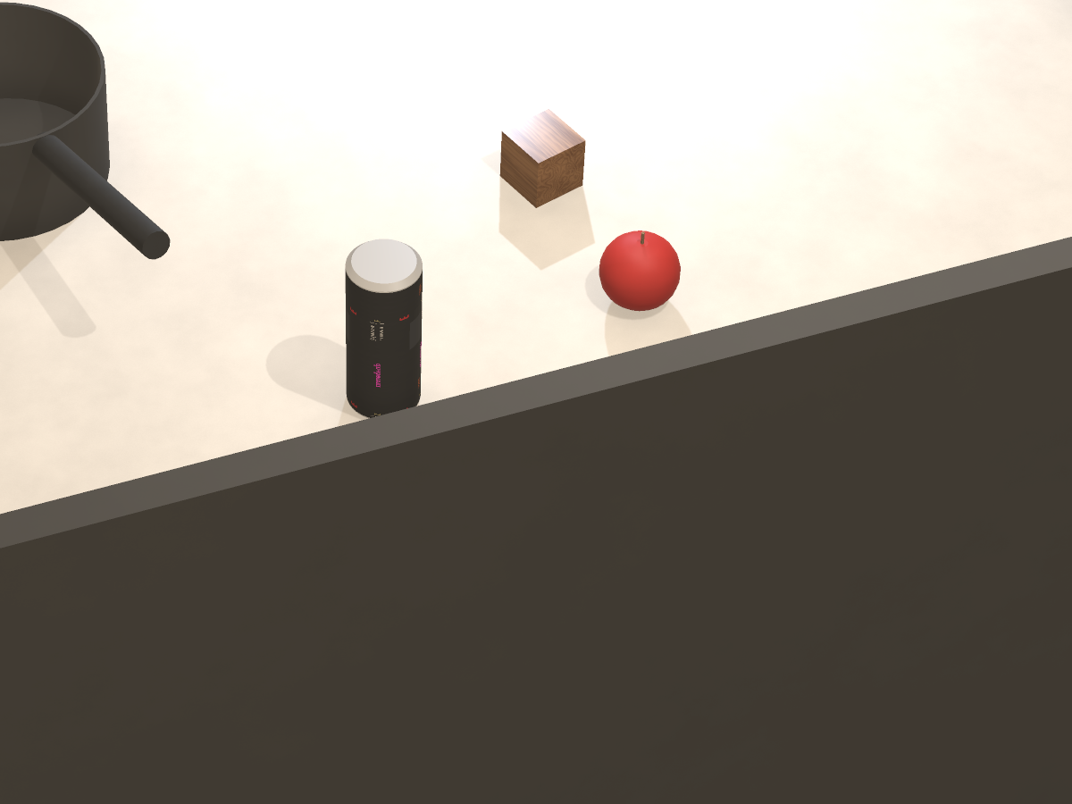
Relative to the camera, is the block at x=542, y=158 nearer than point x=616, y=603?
nope
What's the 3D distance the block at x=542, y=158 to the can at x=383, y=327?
It comes to 0.27 m.
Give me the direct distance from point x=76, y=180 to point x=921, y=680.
Just about 0.77 m.
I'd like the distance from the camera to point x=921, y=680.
Approximately 1.70 m.
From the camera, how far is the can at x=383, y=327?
2.06 m, roughly.
